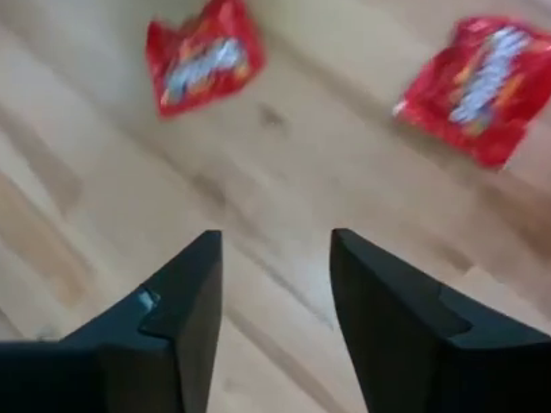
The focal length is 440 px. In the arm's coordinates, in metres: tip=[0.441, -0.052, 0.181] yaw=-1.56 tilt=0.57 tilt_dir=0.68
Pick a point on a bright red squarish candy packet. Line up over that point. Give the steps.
Bright red squarish candy packet: pixel (482, 88)
Where the gripper would land: (368, 227)
Gap right in the image: about 0.066 m
Gap up in the image: about 0.080 m
Image right, in the arm's axes = (cos(yaw), sin(yaw)) = (cos(-1.56), sin(-1.56)) = (0.011, -1.000)
Image up, in the arm's axes = (-sin(yaw), cos(yaw)) = (1.000, 0.011)
Move = gap right * image right + gap up * image up = 0.066 * (0.011, -1.000) + 0.080 * (1.000, 0.011) = (0.081, -0.065) m
Goal = tip + move = (0.441, -0.052) + (0.081, -0.065) = (0.522, -0.117) m
Length of the move = sqrt(0.081^2 + (-0.065)^2) = 0.104 m
Lined up before the move (within 0.02 m)? 0.104 >= 0.02, so no
